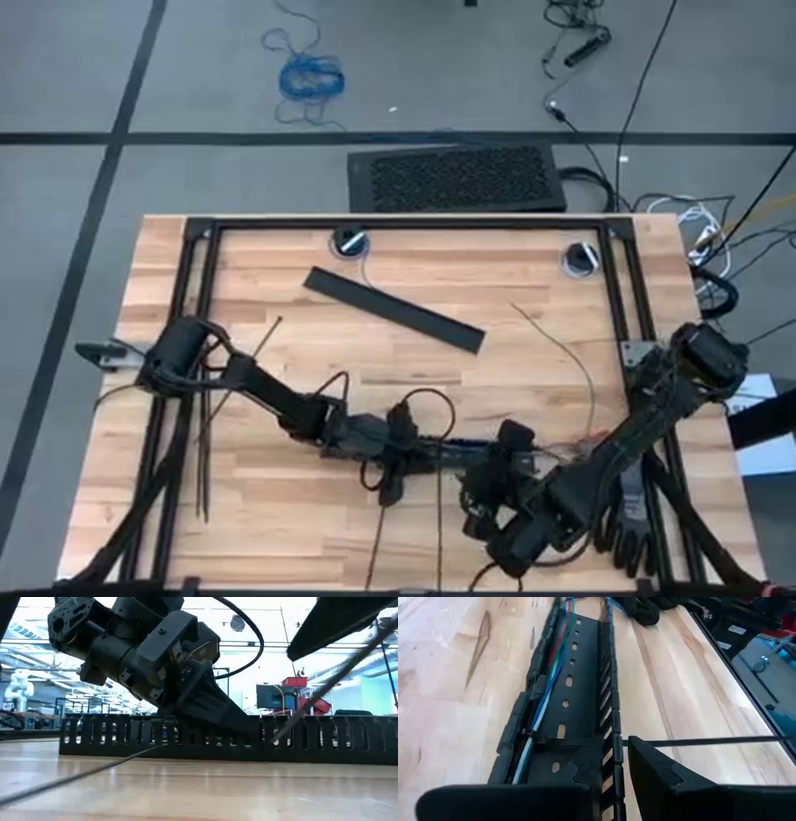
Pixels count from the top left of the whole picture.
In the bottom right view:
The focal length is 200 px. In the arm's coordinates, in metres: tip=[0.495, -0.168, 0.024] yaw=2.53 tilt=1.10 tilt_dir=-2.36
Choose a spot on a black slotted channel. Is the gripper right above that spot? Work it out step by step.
Black slotted channel: pixel (578, 703)
Where the gripper would land: (604, 764)
Gap right in the picture ≈ -0.020 m
Gap up in the picture ≈ 0.042 m
Picture right, in the arm's axes = (cos(yaw), sin(yaw)) = (cos(2.53), sin(2.53)) = (-0.819, 0.574)
Picture up, in the arm's axes = (-sin(yaw), cos(yaw)) = (-0.574, -0.819)
Move = gap right * picture right + gap up * picture up = -0.020 * (-0.819, 0.574) + 0.042 * (-0.574, -0.819) = (-0.008, -0.046) m
New position = tip + move = (0.495, -0.168) + (-0.008, -0.046) = (0.487, -0.214) m
Length of the move = sqrt((-0.008)^2 + (-0.046)^2) = 0.047 m
Lined up (within 0.02 m)? 0.047 >= 0.02, so no
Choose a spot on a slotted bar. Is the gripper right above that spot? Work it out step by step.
Slotted bar: pixel (575, 715)
Where the gripper would land: (604, 764)
Gap right in the picture ≈ -0.022 m
Gap up in the picture ≈ 0.031 m
Picture right, in the arm's axes = (cos(yaw), sin(yaw)) = (cos(2.53), sin(2.53)) = (-0.819, 0.574)
Picture up, in the arm's axes = (-sin(yaw), cos(yaw)) = (-0.574, -0.819)
Move = gap right * picture right + gap up * picture up = -0.022 * (-0.819, 0.574) + 0.031 * (-0.574, -0.819) = (0.000, -0.038) m
New position = tip + move = (0.495, -0.168) + (0.000, -0.038) = (0.495, -0.206) m
Length of the move = sqrt(0.000^2 + (-0.038)^2) = 0.038 m
Lined up (within 0.02 m)? 0.038 >= 0.02, so no
